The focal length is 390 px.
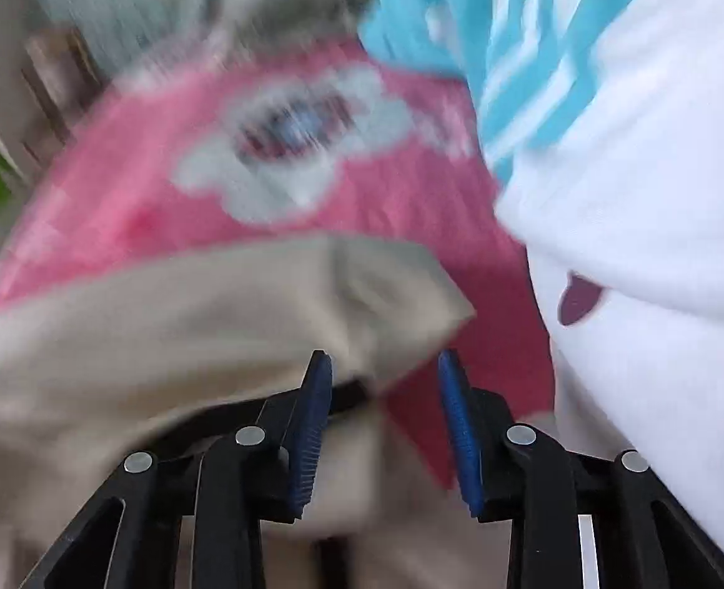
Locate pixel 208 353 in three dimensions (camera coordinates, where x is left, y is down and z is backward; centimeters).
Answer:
(6.7, 2.7, -16.0)

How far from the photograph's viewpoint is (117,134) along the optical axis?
0.43 meters

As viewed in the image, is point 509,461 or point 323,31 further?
point 323,31

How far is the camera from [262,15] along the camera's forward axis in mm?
453

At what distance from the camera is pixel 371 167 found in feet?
0.92

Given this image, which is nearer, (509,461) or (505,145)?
(509,461)

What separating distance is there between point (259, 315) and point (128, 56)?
87.83 inches

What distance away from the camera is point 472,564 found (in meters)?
0.12

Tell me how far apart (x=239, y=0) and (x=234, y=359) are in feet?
6.41

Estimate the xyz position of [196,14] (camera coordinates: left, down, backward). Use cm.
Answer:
(85.1, -135.5, -141.4)

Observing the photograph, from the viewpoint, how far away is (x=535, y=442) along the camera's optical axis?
0.07 meters

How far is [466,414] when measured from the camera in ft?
0.28

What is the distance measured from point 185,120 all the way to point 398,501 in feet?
1.46

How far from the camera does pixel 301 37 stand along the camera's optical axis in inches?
17.44

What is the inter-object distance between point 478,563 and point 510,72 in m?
0.19

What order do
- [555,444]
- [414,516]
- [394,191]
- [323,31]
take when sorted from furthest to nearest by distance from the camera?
[323,31] → [394,191] → [414,516] → [555,444]

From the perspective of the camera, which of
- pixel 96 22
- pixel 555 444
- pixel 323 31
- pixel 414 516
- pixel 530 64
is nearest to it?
pixel 555 444

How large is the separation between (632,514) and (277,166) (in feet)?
1.05

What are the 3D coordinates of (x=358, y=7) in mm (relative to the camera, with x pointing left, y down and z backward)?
(12, -406, -442)

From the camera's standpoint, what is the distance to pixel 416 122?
0.31 m

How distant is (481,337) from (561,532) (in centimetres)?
13.9

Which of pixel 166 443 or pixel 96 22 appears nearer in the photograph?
pixel 166 443

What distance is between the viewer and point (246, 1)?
1.39 m
